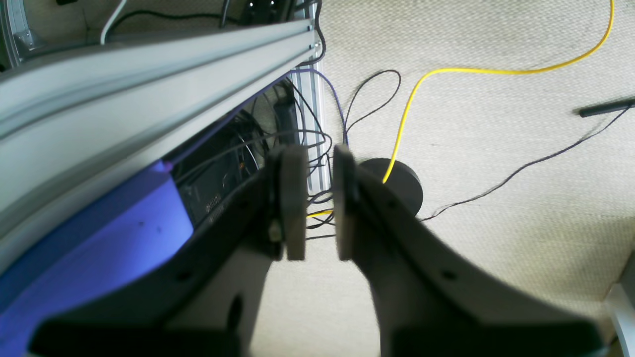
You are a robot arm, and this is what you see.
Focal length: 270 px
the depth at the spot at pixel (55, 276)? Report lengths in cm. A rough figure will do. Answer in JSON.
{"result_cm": 10}

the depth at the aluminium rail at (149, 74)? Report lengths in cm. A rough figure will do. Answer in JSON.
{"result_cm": 16}

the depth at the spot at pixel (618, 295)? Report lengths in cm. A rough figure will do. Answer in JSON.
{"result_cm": 79}

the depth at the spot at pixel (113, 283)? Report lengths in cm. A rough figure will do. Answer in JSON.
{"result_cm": 12}

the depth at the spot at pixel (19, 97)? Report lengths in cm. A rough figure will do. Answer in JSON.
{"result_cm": 10}

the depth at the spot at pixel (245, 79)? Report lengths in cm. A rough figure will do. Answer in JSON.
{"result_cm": 27}

